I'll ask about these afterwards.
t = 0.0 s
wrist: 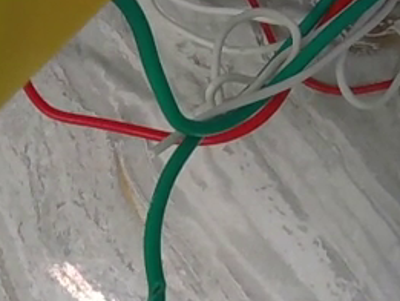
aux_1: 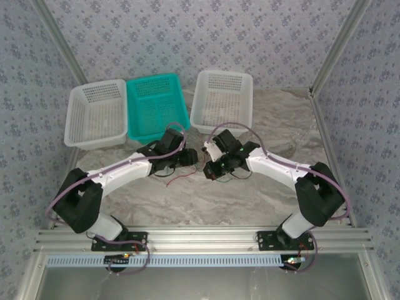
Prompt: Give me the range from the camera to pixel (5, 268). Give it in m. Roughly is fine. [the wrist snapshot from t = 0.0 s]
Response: 0.20

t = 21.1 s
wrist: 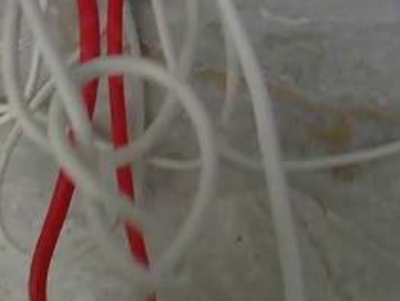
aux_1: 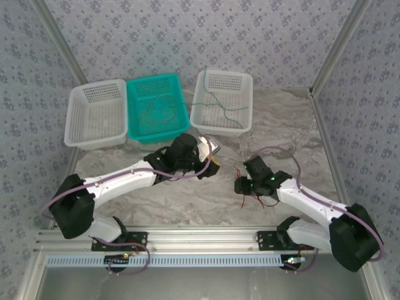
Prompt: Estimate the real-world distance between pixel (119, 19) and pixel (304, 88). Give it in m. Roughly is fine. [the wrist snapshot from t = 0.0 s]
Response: 0.06

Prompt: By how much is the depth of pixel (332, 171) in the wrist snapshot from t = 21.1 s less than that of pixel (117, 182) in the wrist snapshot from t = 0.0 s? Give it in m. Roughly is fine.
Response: 0.07

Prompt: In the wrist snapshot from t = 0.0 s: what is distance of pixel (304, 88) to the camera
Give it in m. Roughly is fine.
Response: 0.17

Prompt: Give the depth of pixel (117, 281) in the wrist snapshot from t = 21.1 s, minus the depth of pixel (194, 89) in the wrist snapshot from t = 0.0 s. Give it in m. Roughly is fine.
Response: -0.05

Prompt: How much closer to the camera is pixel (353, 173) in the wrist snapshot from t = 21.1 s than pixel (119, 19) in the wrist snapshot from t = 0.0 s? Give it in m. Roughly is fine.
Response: 0.07

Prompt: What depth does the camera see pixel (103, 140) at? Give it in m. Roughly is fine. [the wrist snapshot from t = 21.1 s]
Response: 0.13

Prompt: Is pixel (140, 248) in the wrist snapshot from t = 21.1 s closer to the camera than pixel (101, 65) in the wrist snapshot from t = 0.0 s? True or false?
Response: True

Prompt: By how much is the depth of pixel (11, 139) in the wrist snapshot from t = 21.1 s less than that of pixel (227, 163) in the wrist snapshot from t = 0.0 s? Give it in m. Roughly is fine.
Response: 0.04

